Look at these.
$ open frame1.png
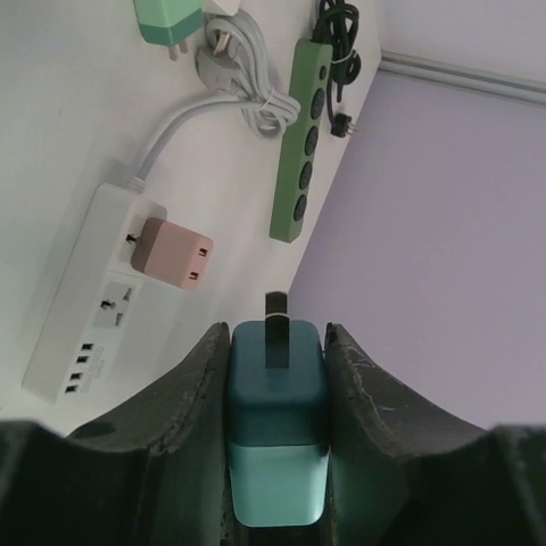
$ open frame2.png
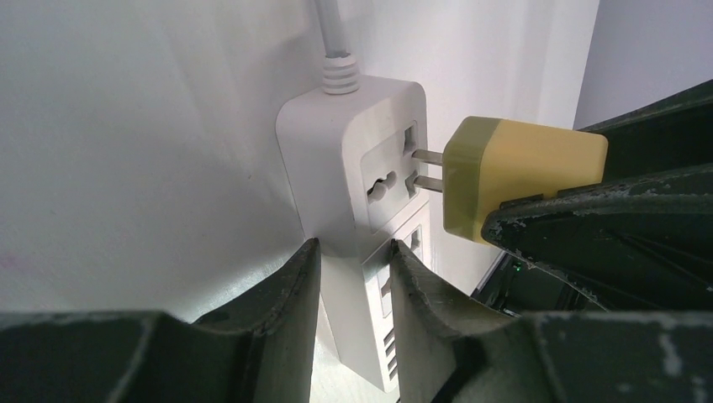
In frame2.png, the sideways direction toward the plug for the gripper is right.
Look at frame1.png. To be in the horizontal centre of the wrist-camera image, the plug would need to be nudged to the right.
